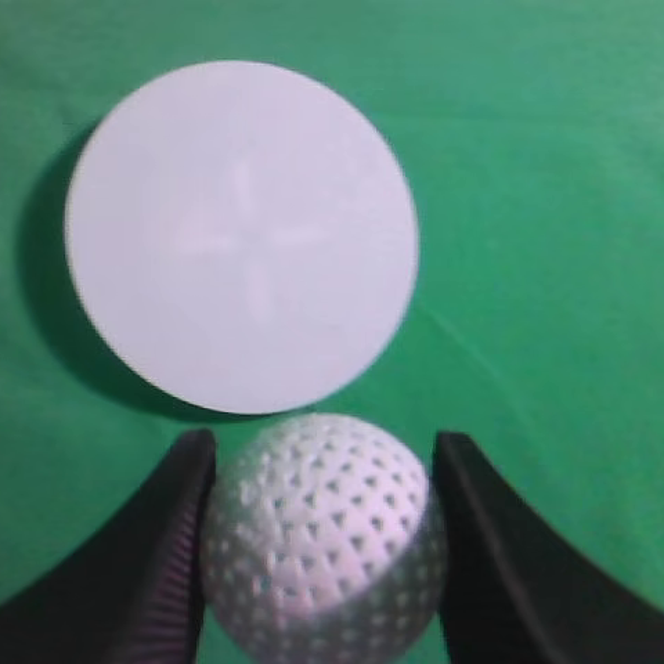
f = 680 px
<question>Would you be wrong to say the green table cloth located at (573, 139) is in neither the centre nor the right of the picture?
A. yes
B. no</question>
<answer>A</answer>
<question>Suppose the image is cut in two down the middle and only the left piece is saved. Is the part of the green table cloth located at (573, 139) in the saved piece?
A. no
B. yes</question>
<answer>A</answer>
